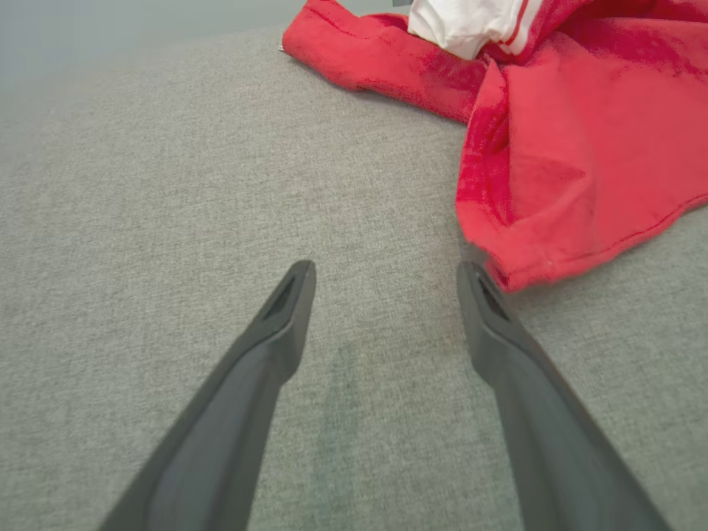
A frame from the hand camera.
<question>the depth at the surface at column 158, row 172? Use centimetres. Roughly is fine. Number only.</question>
<answer>20</answer>
<question>I'd like the distance from the camera to the surface at column 219, row 318. Use centimetres. Roughly is fine. Number only.</question>
<answer>15</answer>
<question>how far the surface at column 198, row 375 from the surface at column 379, row 427
Use centimetres. Roughly is fine. Number only.</question>
<answer>7</answer>
<question>Looking at this photo, what's the depth of the surface at column 303, row 135? Use centimetres. Roughly is fine. Number only.</question>
<answer>21</answer>
<question>Check whether the distance from the camera to the surface at column 379, row 427 exceeds 20 centimetres. (Y/N)</question>
<answer>N</answer>
<question>What is the distance between the camera and the surface at column 639, row 386? Use centimetres. Roughly is fine. Number only.</question>
<answer>12</answer>
